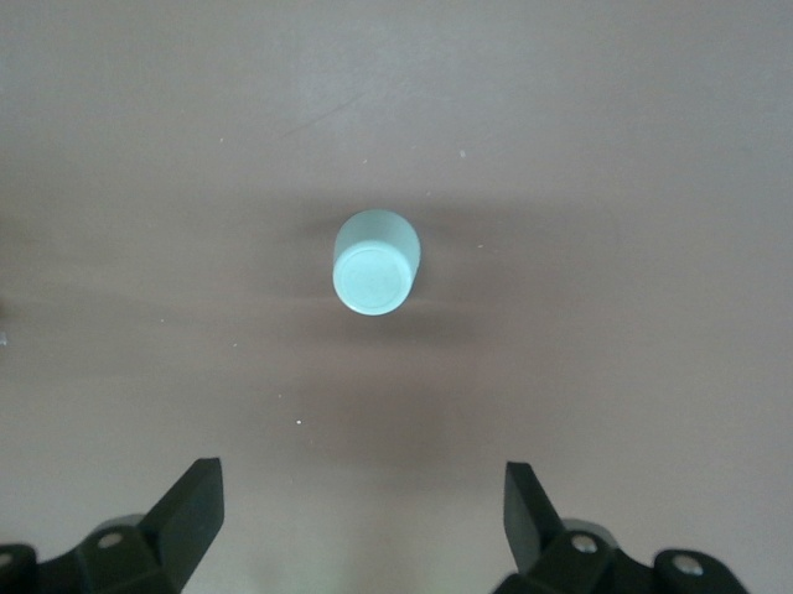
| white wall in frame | False. |
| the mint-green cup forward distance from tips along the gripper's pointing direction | 182 mm. |
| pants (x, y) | Can't see any pants. |
